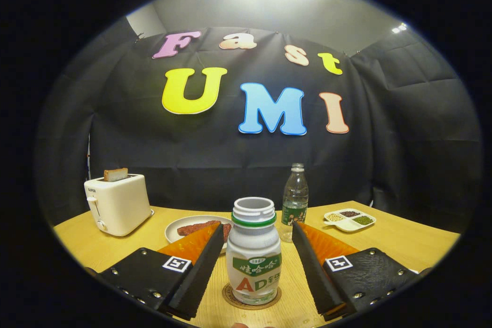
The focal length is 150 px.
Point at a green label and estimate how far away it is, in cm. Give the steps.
Location: (294, 215)
Opposite edges: (281, 215), (305, 216)
Apparent size = √((305 − 281)² + (216 − 215)²) = 24 px
Actual size ≈ 5.1 cm
Depth = focal length × actual size / apparent size = 150 × 5.1 / 24 = 31.9 cm
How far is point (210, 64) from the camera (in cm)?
61.5
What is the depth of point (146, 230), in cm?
27.2
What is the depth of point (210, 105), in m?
0.63
